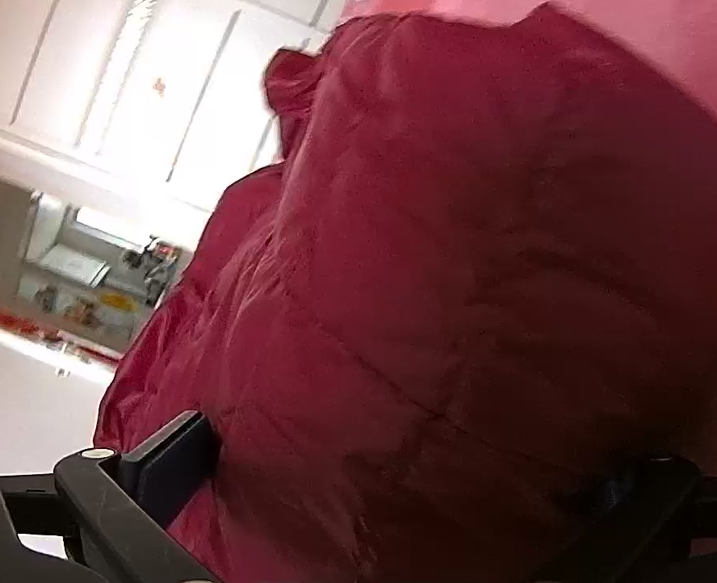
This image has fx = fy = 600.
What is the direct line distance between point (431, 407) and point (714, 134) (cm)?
about 6.5 centimeters

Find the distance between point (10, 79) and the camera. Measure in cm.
about 189.0 centimeters

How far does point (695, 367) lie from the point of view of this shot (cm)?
about 8.8 centimeters

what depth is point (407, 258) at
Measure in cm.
about 9.6 centimeters

